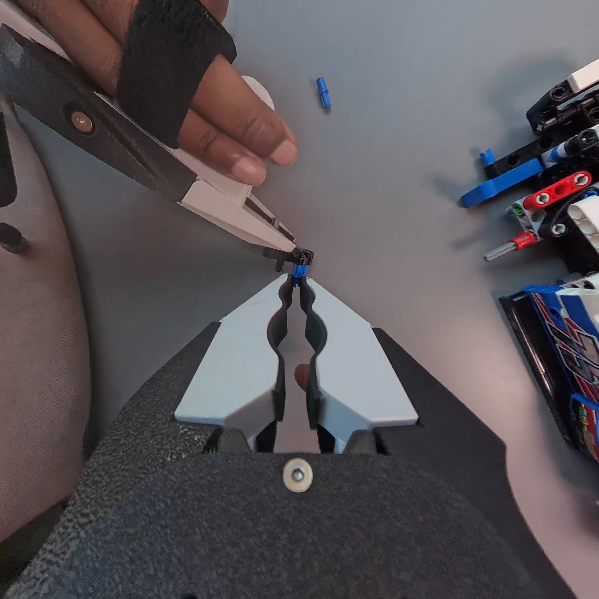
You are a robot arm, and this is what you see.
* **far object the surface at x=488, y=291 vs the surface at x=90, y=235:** the surface at x=90, y=235
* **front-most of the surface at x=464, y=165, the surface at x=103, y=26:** the surface at x=103, y=26
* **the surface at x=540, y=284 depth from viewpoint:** 145 mm
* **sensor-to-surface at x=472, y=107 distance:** 141 mm
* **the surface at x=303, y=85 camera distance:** 154 mm
